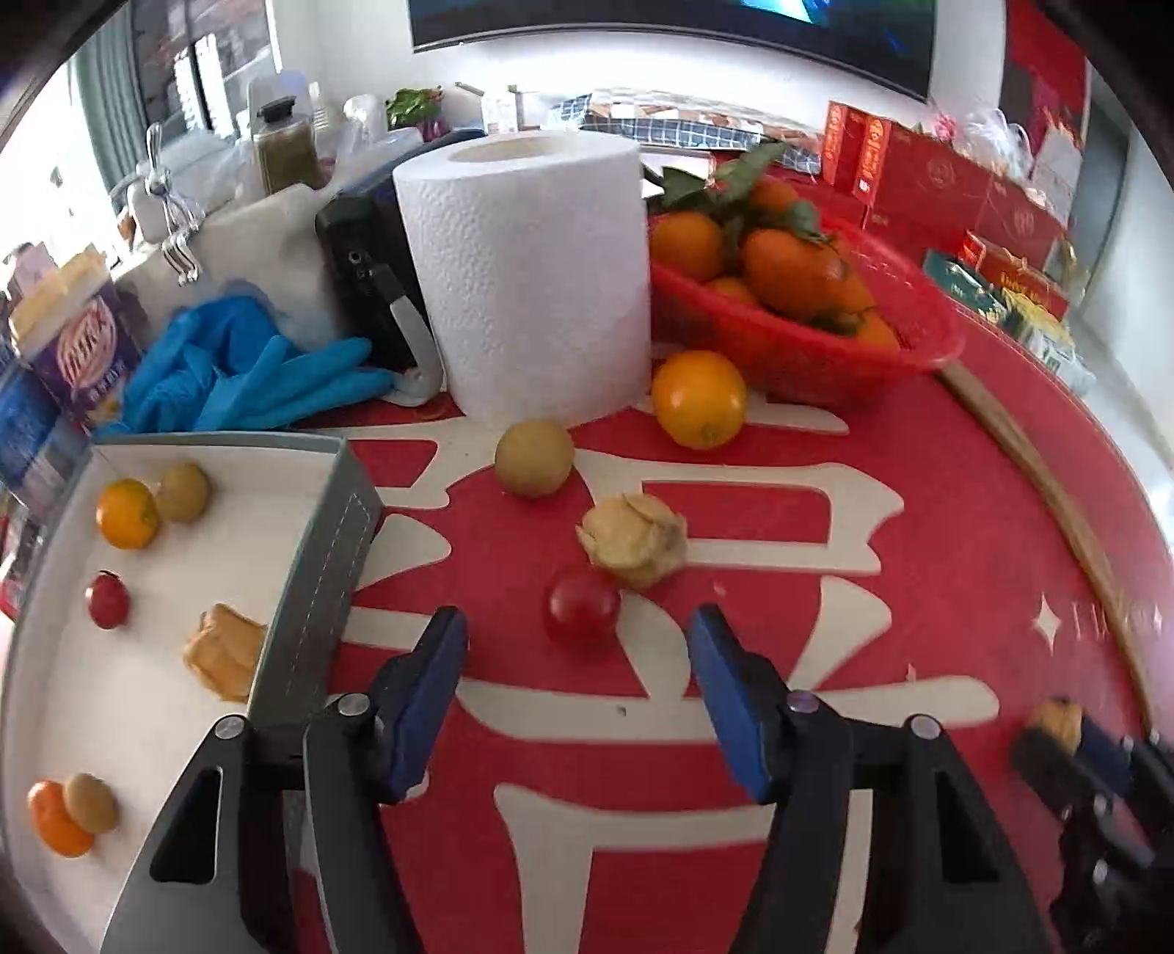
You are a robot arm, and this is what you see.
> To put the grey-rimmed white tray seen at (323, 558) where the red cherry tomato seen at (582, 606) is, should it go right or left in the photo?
Right
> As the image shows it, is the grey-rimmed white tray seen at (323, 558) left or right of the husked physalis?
Left
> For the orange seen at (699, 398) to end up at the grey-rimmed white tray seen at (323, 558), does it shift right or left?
Left
